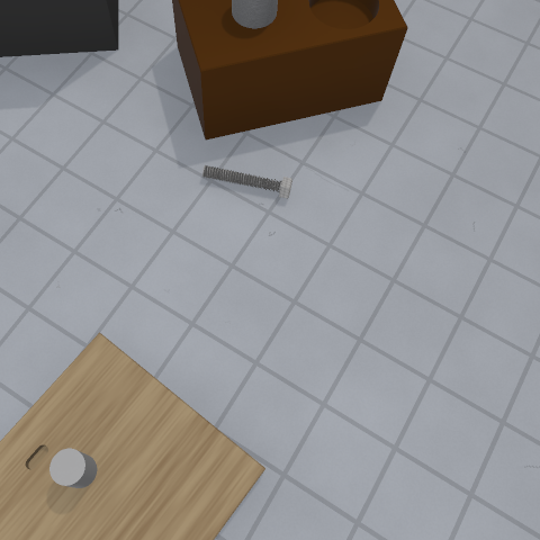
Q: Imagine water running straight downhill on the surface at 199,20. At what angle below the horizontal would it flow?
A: approximately 0°
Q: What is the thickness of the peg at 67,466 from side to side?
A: approximately 12 mm
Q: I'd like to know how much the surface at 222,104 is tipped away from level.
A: approximately 90°
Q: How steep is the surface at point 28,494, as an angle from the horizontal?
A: approximately 0°
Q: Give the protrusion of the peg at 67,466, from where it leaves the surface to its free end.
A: approximately 19 mm
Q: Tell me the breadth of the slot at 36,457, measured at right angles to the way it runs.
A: approximately 4 mm
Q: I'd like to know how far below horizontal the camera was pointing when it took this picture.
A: approximately 67°
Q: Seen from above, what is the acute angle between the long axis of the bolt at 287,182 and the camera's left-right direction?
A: approximately 12°
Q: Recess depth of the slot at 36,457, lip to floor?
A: approximately 4 mm
